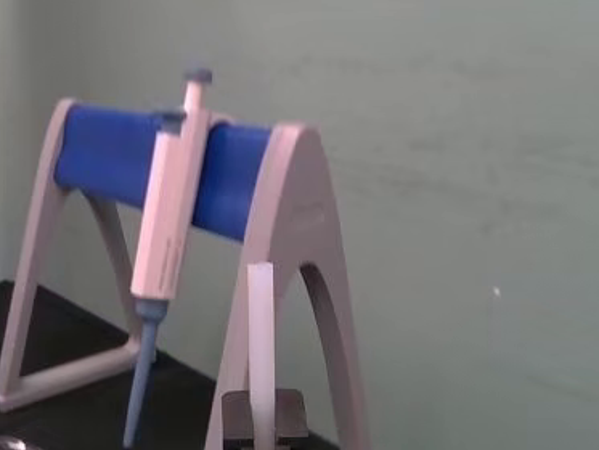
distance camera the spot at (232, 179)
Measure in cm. 38.4 cm
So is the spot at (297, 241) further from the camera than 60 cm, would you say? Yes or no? no
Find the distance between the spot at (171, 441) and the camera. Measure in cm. 52.3 cm
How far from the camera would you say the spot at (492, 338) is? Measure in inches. 28.8 in
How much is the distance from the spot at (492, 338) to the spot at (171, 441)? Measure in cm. 38.2 cm
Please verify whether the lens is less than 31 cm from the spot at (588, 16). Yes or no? no
